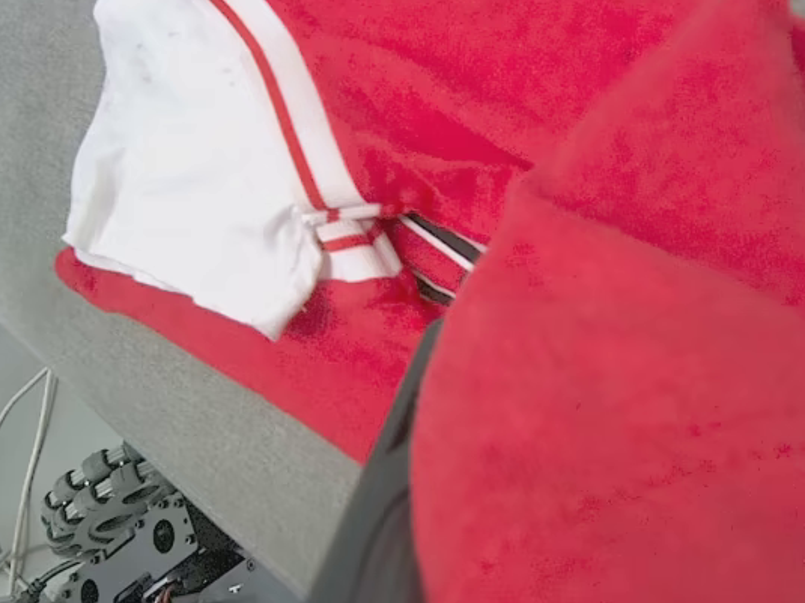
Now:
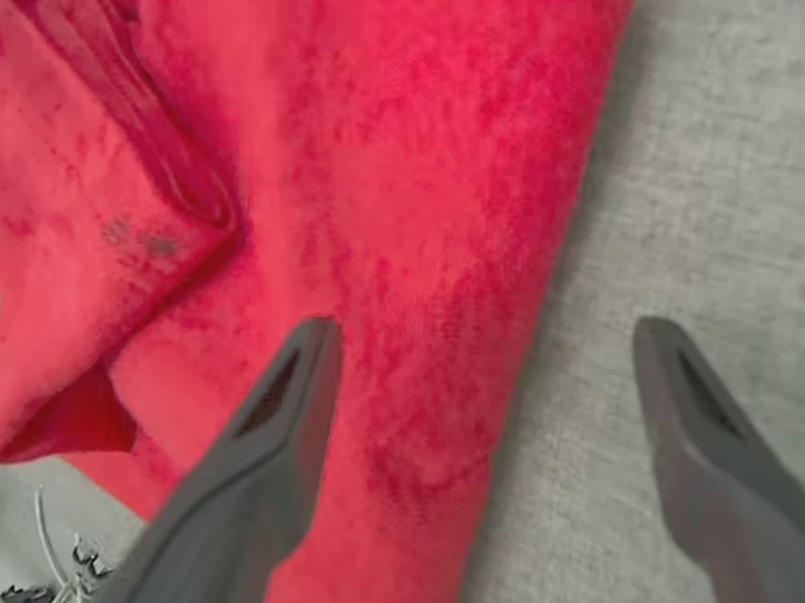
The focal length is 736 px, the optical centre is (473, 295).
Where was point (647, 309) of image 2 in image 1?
hidden
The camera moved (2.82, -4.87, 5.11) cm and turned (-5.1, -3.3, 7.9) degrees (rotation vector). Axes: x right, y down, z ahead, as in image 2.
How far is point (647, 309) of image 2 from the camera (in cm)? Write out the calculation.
Match in image 1: hidden, so can't triangulate
Estimated depth ~ 11.9 cm
